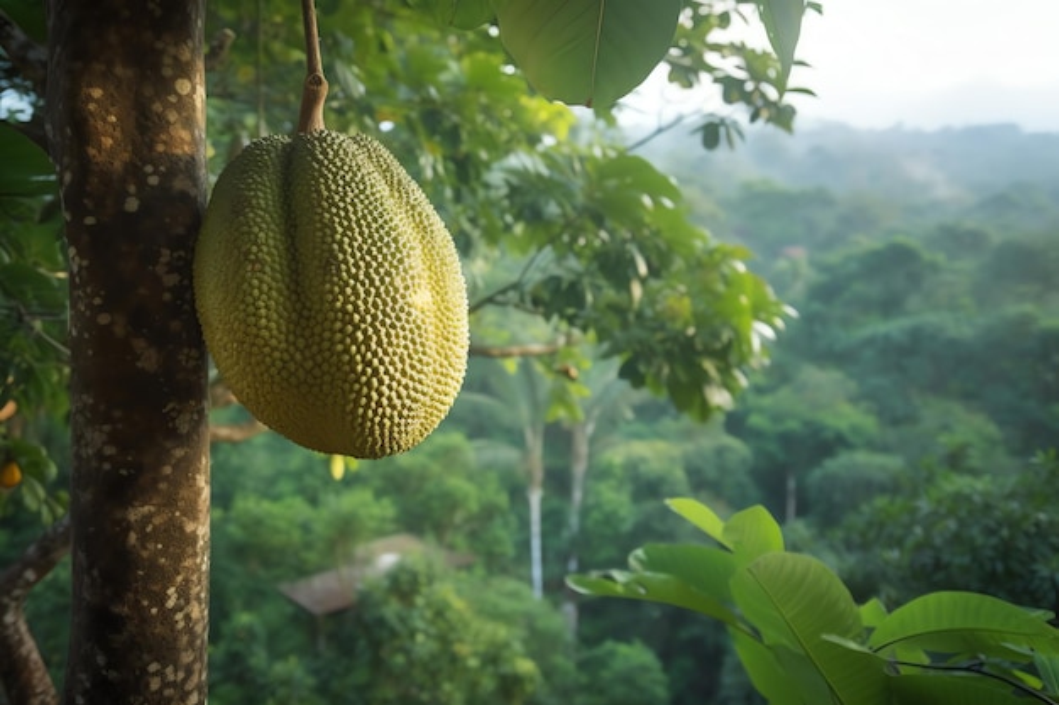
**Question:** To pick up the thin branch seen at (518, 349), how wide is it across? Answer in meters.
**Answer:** 0.02 meters

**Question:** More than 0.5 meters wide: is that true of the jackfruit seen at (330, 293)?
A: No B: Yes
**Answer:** A

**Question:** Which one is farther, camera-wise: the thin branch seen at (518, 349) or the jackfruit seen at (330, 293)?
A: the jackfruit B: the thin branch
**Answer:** B

